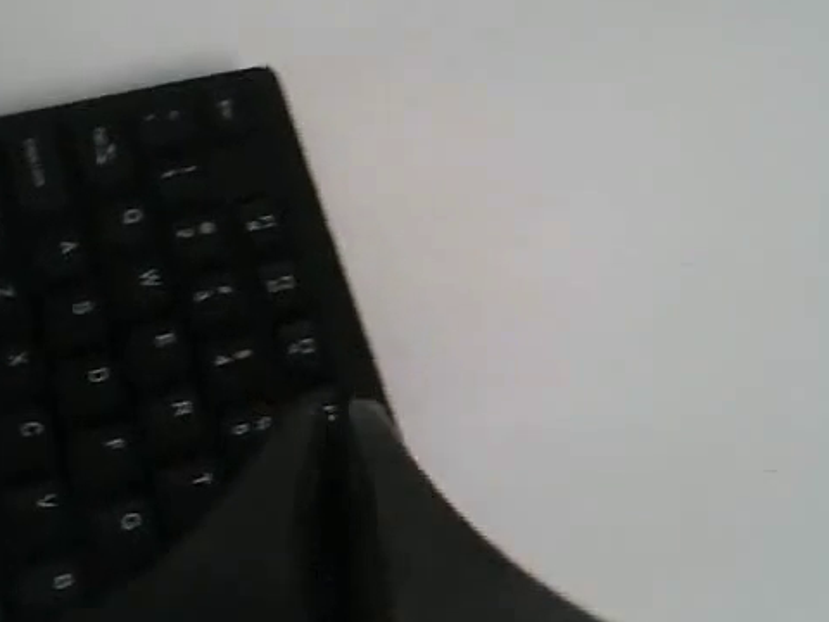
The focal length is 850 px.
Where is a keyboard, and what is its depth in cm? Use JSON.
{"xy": [76, 299], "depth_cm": 22.9}
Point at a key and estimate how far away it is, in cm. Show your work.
Location: (35, 161)
Edges: (12, 177), (62, 170)
Size in the image = √((62 - 12)² + (177 - 170)²) = 50 px
Actual size ≈ 1.4 cm
Distance = focal length · actual size / size in the image = 850 · 1.4 / 50 = 23.8 cm
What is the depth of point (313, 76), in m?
0.287
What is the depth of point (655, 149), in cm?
29.7
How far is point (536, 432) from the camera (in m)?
0.254
